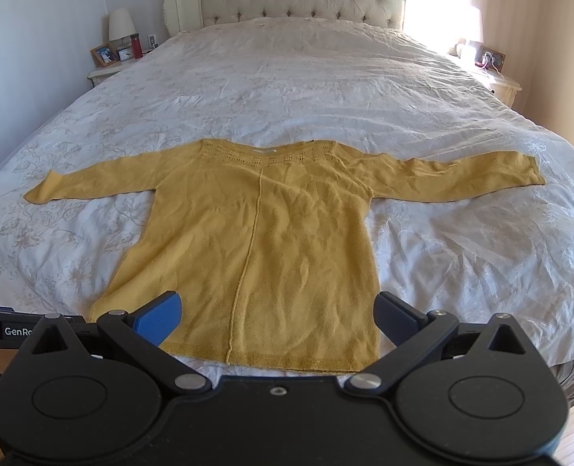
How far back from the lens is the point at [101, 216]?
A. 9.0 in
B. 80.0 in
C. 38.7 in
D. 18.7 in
D
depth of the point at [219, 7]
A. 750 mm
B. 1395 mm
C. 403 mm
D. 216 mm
B
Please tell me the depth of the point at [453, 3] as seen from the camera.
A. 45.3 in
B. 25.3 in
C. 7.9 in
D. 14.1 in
A
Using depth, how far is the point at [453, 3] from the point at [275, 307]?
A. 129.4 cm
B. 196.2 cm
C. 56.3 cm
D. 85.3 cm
B
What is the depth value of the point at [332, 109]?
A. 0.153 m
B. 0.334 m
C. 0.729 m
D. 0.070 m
C
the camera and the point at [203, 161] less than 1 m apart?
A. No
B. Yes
B
